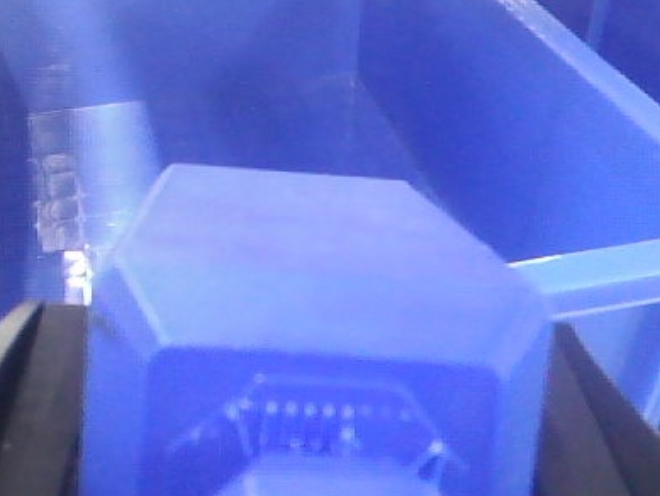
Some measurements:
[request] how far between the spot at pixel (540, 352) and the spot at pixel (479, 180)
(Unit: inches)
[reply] 18.0
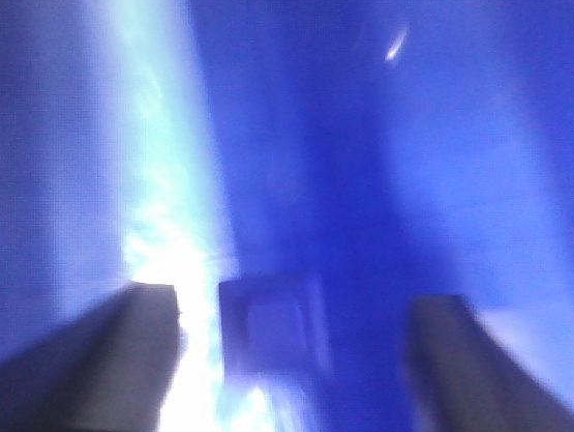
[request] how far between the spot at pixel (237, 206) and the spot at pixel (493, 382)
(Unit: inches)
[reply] 8.8
